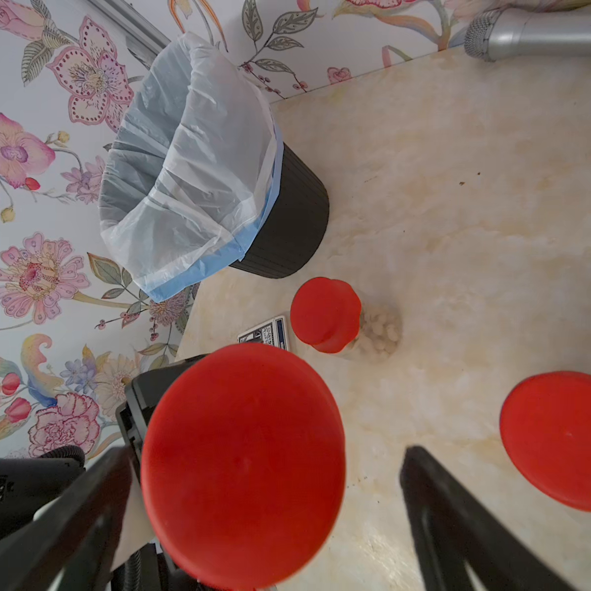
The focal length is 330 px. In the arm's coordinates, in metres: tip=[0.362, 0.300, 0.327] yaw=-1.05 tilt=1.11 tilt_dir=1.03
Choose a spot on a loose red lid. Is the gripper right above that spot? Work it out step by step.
Loose red lid: pixel (581, 440)
Spot straight below the gripper: (267, 471)
Error right in the picture ≈ 0.062 m
Error up in the picture ≈ 0.011 m
Picture right, in the arm's axes = (cos(yaw), sin(yaw)) = (cos(-1.05), sin(-1.05)) = (0.498, -0.867)
Picture up, in the arm's axes = (-sin(yaw), cos(yaw)) = (0.867, 0.498)
Move = error right × picture right + error up × picture up = 0.062 × (0.498, -0.867) + 0.011 × (0.867, 0.498) = (0.040, -0.048) m
Target = tip + move = (0.362, 0.300) + (0.040, -0.048) = (0.402, 0.252) m
Length of the move = √(0.040² + (-0.048)²) = 0.062 m
Lined up (within 0.02 m)? 0.062 ≥ 0.02, so no
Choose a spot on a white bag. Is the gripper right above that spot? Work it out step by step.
White bag: pixel (191, 164)
Spot straight below the gripper: (267, 471)
Error right in the picture ≈ -0.150 m
Error up in the picture ≈ 0.239 m
Picture right, in the arm's axes = (cos(yaw), sin(yaw)) = (cos(-1.05), sin(-1.05)) = (0.498, -0.867)
Picture up, in the arm's axes = (-sin(yaw), cos(yaw)) = (0.867, 0.498)
Move = error right × picture right + error up × picture up = -0.150 × (0.498, -0.867) + 0.239 × (0.867, 0.498) = (0.133, 0.249) m
Target = tip + move = (0.362, 0.300) + (0.133, 0.249) = (0.495, 0.549) m
Length of the move = √(0.133² + 0.249²) = 0.282 m
Lined up (within 0.02 m)? 0.282 ≥ 0.02, so no
